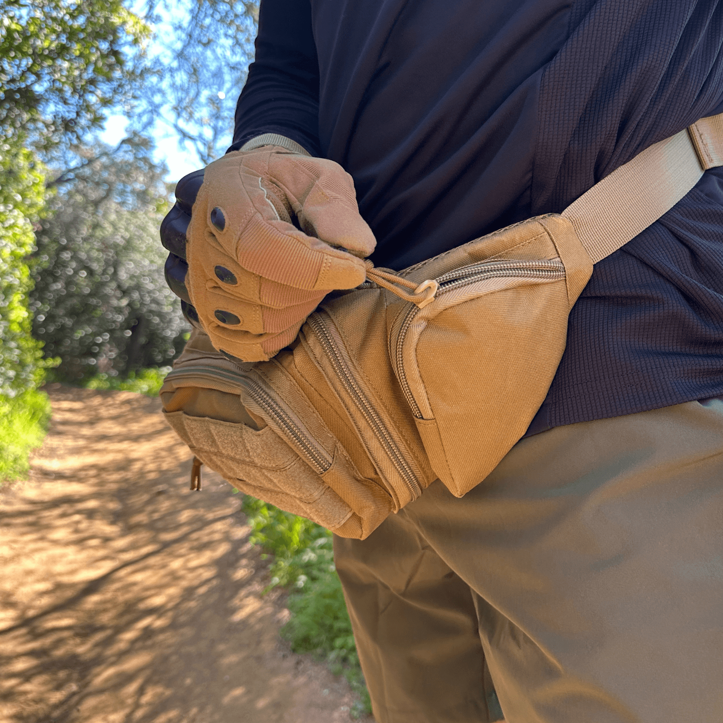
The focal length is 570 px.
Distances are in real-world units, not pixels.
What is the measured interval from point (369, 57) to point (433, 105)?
156 mm

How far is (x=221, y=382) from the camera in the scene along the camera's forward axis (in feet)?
3.74

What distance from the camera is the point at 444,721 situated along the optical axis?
51.8 inches

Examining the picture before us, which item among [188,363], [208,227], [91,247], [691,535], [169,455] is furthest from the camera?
[91,247]

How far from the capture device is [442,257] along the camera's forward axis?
0.92 metres

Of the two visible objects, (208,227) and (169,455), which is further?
(169,455)

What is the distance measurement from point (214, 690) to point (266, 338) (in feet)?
9.47

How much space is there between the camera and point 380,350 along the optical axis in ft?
3.15

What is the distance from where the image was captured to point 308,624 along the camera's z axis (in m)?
3.45

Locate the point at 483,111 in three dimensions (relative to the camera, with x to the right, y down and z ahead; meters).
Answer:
(0.20, -0.42, 0.95)

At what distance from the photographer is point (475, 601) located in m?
1.06

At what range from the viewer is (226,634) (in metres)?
3.55

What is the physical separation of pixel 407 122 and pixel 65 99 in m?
8.29

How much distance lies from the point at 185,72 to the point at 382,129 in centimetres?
746

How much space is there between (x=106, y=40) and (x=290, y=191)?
7985 millimetres

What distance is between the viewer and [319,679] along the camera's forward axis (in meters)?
3.15

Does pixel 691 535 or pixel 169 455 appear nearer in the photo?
pixel 691 535

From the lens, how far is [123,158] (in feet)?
32.3

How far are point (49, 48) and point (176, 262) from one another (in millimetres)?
7703

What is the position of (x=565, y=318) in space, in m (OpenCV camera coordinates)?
(0.32, -0.07, 0.89)

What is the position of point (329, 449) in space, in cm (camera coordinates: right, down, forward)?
(-6, 16, 103)

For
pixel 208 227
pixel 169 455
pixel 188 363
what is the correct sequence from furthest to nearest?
pixel 169 455, pixel 188 363, pixel 208 227

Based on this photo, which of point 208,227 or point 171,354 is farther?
point 171,354
